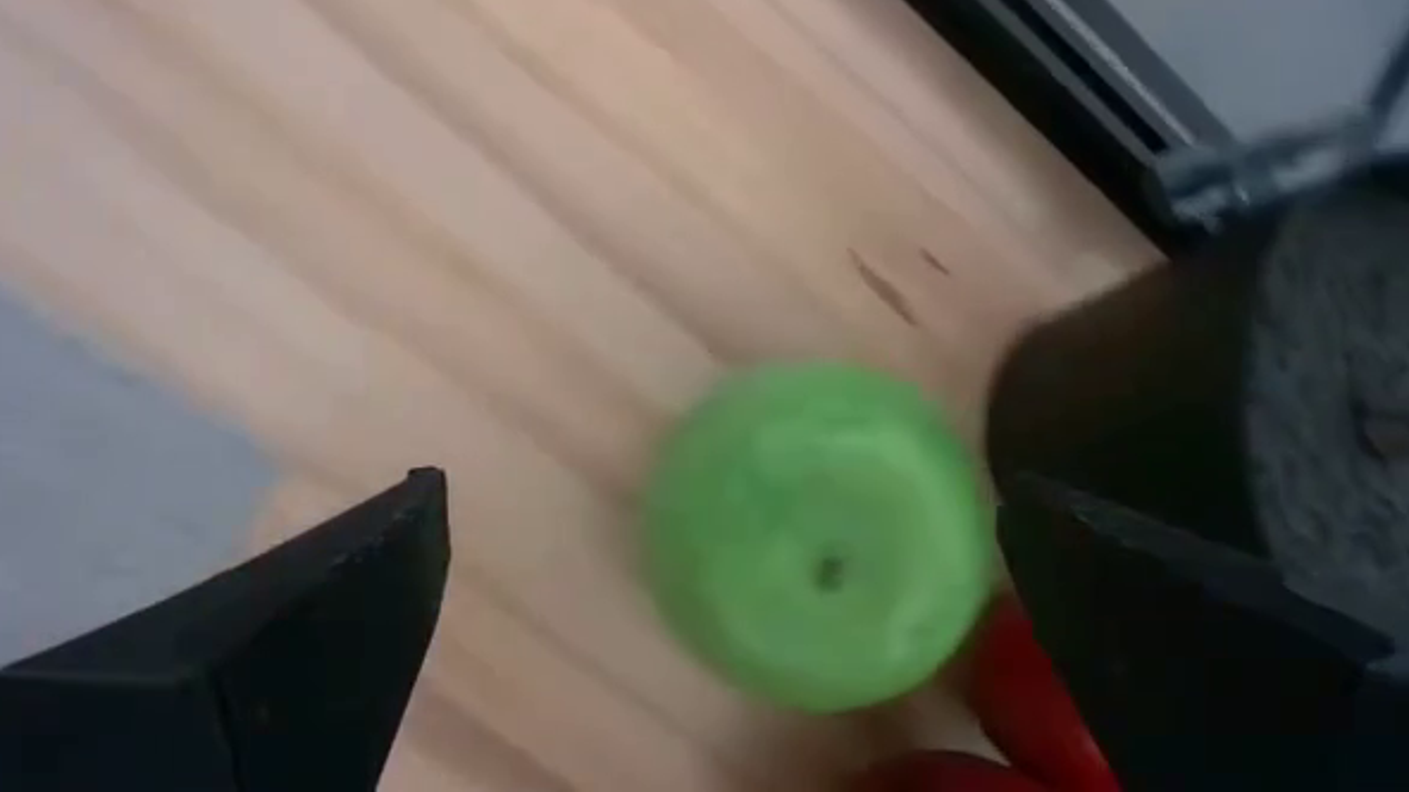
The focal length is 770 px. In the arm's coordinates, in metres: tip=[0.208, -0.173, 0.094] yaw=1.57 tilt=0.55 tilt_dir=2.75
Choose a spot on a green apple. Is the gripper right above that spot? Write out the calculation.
Green apple: pixel (814, 528)
Spot straight below the gripper: (657, 494)
Gap right in the picture ~ 0.027 m
Gap up in the picture ~ -0.007 m
Picture right, in the arm's axes = (cos(yaw), sin(yaw)) = (cos(1.57), sin(1.57)) = (0.001, 1.000)
Picture up, in the arm's axes = (-sin(yaw), cos(yaw)) = (-1.000, 0.001)
Move = gap right * picture right + gap up * picture up = 0.027 * (0.001, 1.000) + (-0.007) * (-1.000, 0.001) = (0.007, 0.027) m
New position = tip + move = (0.208, -0.173) + (0.007, 0.027) = (0.215, -0.146) m
Length of the move = sqrt(0.007**2 + 0.027**2) = 0.028 m
Lined up (within 0.02 m)? 0.028 >= 0.02, so no
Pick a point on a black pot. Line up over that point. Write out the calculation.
Black pot: pixel (1243, 363)
Spot straight below the gripper: (657, 494)
Gap right in the picture ~ 0.109 m
Gap up in the picture ~ 0.025 m
Picture right, in the arm's axes = (cos(yaw), sin(yaw)) = (cos(1.57), sin(1.57)) = (0.001, 1.000)
Picture up, in the arm's axes = (-sin(yaw), cos(yaw)) = (-1.000, 0.001)
Move = gap right * picture right + gap up * picture up = 0.109 * (0.001, 1.000) + 0.025 * (-1.000, 0.001) = (-0.025, 0.109) m
New position = tip + move = (0.208, -0.173) + (-0.025, 0.109) = (0.183, -0.064) m
Length of the move = sqrt((-0.025)**2 + 0.109**2) = 0.112 m
Lined up to begin with (within 0.02 m)? 0.112 >= 0.02, so no
